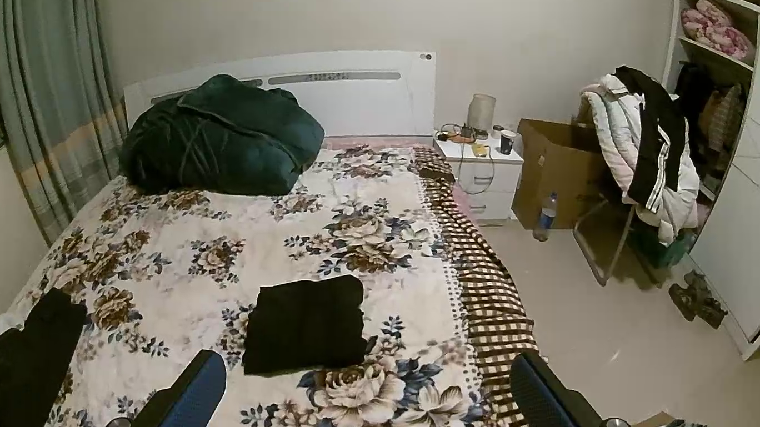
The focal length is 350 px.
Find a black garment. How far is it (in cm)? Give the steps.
Location: (308, 325)
Edges: (246, 333), (363, 319)
Size in pixels = √((363 − 246)² + (333 − 319)²) = 118 px
Physical size ≈ 29.5 cm
Depth = focal length × physical size ÷ size in pixels = 350 × 29.5 ÷ 118 = 87.5 cm
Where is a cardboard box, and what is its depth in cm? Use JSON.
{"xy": [558, 171], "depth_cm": 168.3}
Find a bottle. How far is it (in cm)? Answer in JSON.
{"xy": [544, 216], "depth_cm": 184.2}
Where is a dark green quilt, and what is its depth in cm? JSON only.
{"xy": [222, 135], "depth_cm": 130.3}
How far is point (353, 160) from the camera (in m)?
1.563
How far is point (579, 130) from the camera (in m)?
1.874
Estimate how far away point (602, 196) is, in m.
1.668
